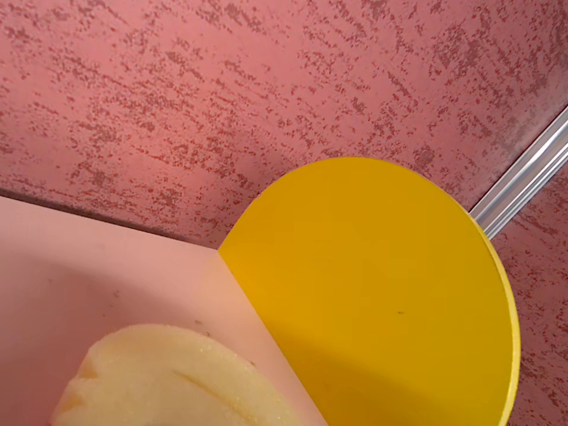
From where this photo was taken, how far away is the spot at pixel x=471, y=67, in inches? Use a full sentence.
In camera coordinates, the spot at pixel x=471, y=67 has a depth of 17.2 in.
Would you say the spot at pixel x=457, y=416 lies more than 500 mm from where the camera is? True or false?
False
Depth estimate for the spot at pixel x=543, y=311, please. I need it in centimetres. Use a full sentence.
Measured from the camera, the spot at pixel x=543, y=311 is 58.7 cm away.
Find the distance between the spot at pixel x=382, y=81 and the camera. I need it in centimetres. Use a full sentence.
From the lens, the spot at pixel x=382, y=81 is about 38.1 cm away.
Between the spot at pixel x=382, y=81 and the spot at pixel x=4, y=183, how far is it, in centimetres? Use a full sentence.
In the real scene, the spot at pixel x=4, y=183 and the spot at pixel x=382, y=81 are separated by 31.6 cm, point to point.
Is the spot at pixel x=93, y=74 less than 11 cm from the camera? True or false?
False
